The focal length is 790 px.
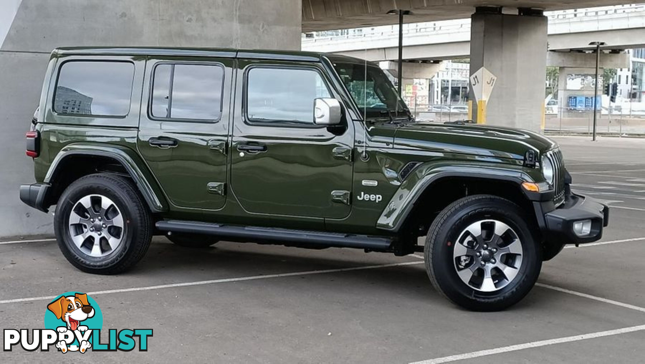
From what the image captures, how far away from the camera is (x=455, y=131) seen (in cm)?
648

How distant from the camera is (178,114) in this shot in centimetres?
715

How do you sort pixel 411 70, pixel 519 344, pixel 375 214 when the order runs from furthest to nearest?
pixel 411 70 > pixel 375 214 > pixel 519 344

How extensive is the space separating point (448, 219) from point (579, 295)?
1.58 meters

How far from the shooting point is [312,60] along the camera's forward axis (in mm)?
6812

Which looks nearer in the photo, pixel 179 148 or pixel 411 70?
pixel 179 148

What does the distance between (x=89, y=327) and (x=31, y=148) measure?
257cm

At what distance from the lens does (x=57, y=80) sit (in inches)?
295

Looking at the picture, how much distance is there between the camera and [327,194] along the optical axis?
6668mm

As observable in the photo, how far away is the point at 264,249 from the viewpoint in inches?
343

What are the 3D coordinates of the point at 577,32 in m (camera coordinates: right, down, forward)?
(14.55, -8.55, 45.12)

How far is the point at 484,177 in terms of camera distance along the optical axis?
20.3 ft

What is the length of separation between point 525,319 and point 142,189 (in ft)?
11.5

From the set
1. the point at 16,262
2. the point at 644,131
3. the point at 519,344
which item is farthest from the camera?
the point at 644,131

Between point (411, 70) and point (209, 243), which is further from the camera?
point (411, 70)

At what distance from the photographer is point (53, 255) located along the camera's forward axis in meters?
8.15

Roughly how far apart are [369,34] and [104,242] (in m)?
47.4

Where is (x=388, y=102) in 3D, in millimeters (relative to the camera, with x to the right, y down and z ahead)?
(601, -728, 7219)

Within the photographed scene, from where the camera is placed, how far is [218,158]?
698cm

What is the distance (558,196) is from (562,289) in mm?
1079

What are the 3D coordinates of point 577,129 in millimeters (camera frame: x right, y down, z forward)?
(16020, -3330, 49688)

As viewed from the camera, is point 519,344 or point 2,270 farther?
point 2,270

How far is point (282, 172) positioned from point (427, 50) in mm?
47307
